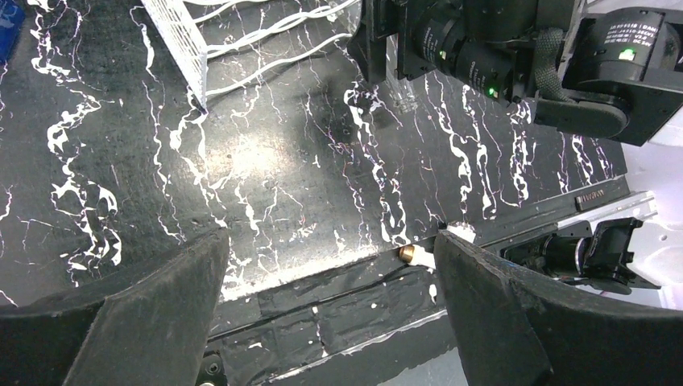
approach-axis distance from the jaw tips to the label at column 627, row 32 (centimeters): 14.0
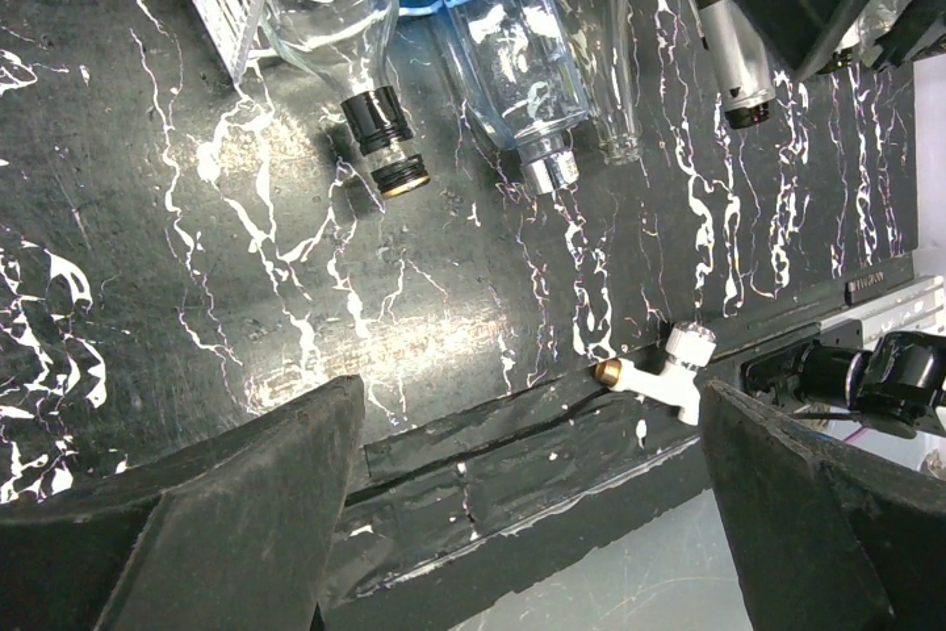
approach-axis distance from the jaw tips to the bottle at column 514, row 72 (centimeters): 22.9
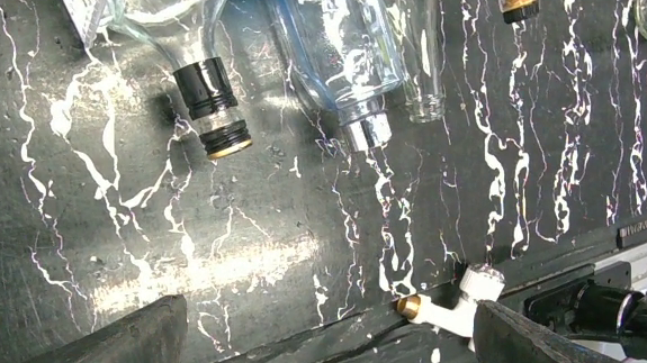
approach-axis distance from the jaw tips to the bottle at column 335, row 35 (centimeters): 21.1
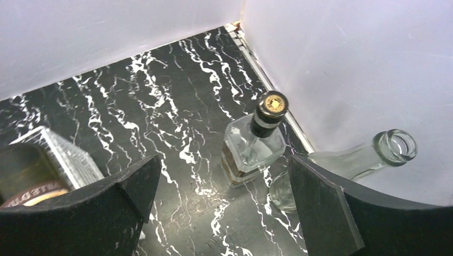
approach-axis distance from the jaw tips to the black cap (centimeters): 7.1
